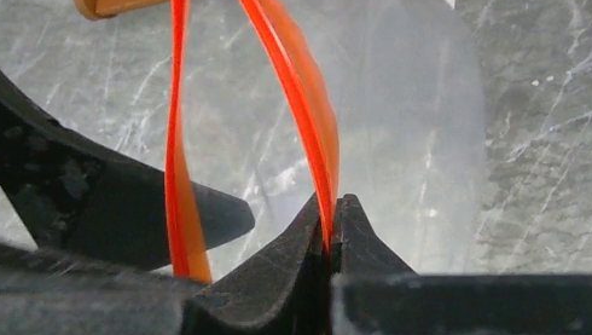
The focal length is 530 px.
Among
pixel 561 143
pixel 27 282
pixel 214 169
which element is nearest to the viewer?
pixel 27 282

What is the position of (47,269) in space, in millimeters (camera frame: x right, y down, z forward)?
(-58, 24, 131)

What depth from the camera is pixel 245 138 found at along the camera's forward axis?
450mm

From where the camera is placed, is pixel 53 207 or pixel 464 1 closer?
pixel 53 207

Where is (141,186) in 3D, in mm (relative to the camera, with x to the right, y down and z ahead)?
(-56, 7, 201)

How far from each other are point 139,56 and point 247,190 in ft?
0.56

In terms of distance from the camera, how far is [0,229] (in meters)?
0.53

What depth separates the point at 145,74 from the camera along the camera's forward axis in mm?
498

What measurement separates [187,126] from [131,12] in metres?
0.13

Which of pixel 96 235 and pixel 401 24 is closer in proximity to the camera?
pixel 96 235

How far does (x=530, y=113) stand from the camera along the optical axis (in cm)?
36.2

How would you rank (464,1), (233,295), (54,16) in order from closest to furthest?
(233,295) → (464,1) → (54,16)

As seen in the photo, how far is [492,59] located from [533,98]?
42mm

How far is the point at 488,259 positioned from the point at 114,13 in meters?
0.39

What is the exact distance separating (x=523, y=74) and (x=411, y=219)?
5.34 inches

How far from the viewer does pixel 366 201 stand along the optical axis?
1.312 ft

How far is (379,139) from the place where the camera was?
40.1cm

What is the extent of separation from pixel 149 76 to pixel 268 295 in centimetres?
44.7

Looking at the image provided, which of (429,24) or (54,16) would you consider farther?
(54,16)

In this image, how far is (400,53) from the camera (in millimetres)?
399

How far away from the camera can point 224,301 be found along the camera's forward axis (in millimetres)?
77

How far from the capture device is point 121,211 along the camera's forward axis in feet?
0.67

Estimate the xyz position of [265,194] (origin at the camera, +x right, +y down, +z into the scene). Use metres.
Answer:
(-0.024, 0.021, 0.439)
